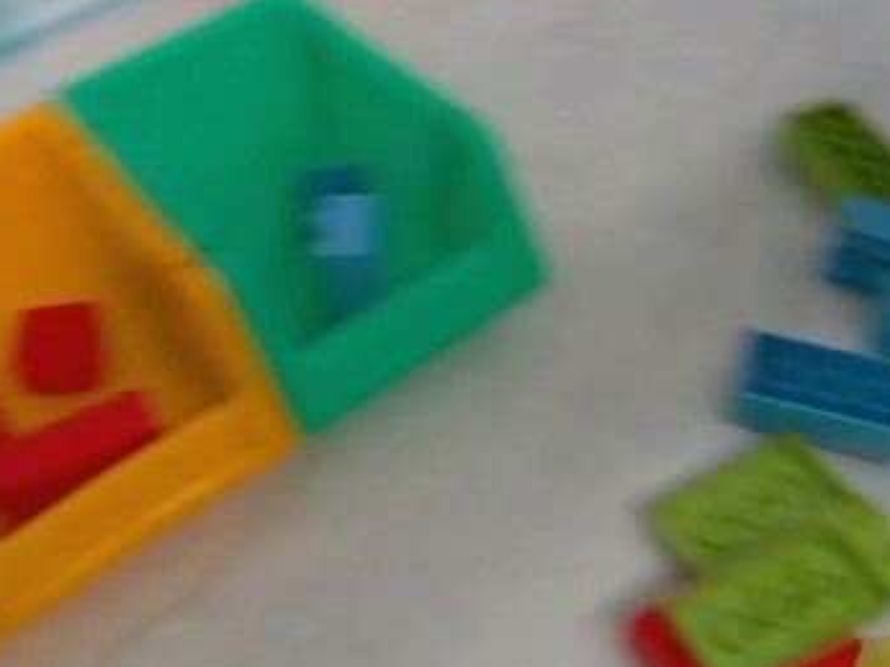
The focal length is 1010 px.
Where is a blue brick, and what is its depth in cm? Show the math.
Position in the image: (847, 400)
Edge pixels: (821, 443), (843, 350)
Apparent size = sqrt((843 - 821)^2 + (443 - 350)^2) = 96 px
Physical size ≈ 3.5 cm
Distance from the camera = focal length * physical size / apparent size = 1010 * 3.5 / 96 = 36.8 cm
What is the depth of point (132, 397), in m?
0.38
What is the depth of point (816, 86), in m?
0.50
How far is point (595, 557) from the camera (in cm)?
35.5
